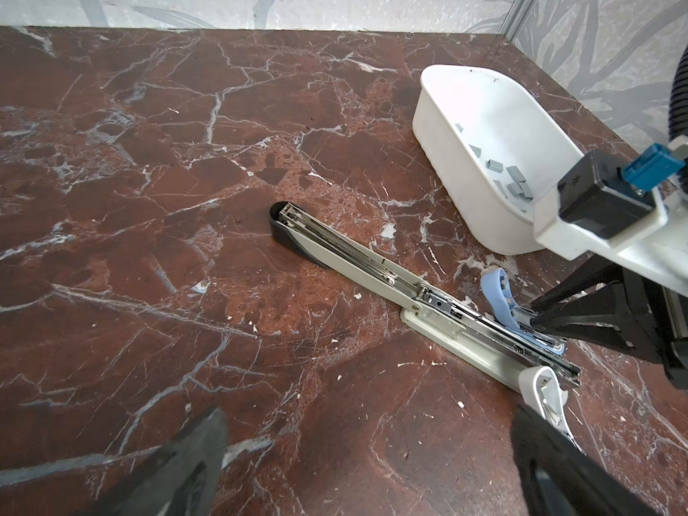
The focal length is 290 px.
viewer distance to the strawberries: no strawberries visible
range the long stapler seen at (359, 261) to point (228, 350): 114 mm
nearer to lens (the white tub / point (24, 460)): point (24, 460)
